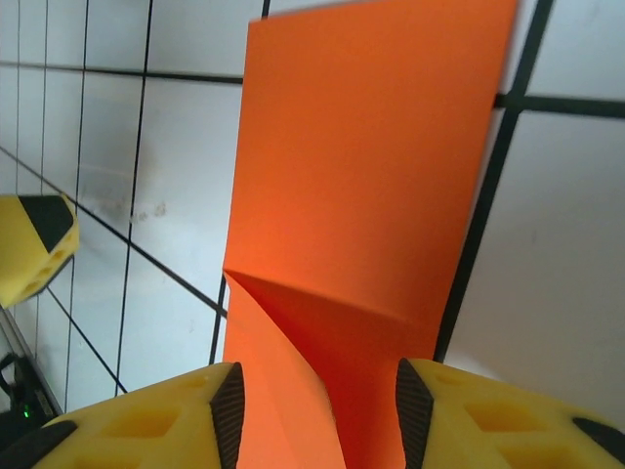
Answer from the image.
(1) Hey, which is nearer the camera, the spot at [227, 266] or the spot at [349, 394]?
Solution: The spot at [349, 394].
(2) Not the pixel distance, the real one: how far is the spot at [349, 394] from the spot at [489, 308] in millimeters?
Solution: 56 millimetres.
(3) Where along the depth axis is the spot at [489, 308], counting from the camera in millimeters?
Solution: 98 millimetres.
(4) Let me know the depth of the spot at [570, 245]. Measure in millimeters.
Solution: 86 millimetres.
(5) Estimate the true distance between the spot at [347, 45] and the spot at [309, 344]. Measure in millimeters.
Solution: 102 millimetres.
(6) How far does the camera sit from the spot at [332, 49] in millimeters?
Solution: 127 millimetres.
